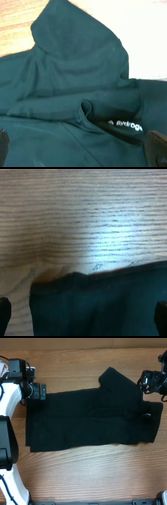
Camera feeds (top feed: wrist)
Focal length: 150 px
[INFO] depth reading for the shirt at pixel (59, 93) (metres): 0.336
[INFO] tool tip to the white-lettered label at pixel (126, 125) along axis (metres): 0.135
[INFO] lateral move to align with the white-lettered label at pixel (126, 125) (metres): 0.087 to the right
